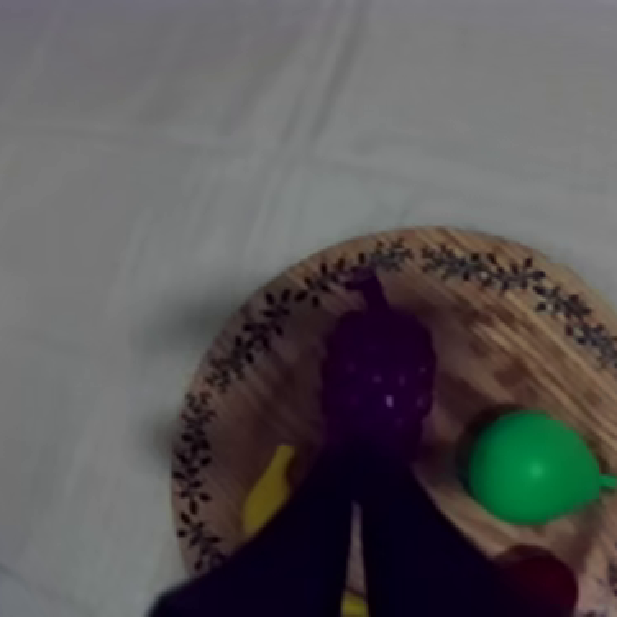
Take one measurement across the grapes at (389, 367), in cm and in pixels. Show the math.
Physical size ≈ 6.0 cm
Edge pixels: (324, 356), (434, 376)
Size in pixels = √((434 − 324)² + (376 − 356)²) = 112 px
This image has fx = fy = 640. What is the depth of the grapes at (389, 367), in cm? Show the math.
Depth = focal length × physical size / size in pixels = 640 × 6.0 / 112 = 34.3 cm
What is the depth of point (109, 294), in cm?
40.4
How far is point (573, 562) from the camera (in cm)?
34.7
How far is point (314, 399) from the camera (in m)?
0.378
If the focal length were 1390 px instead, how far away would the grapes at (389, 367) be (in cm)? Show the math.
Depth = focal length × physical size / size in pixels = 1390 × 6.0 / 112 = 74.5 cm
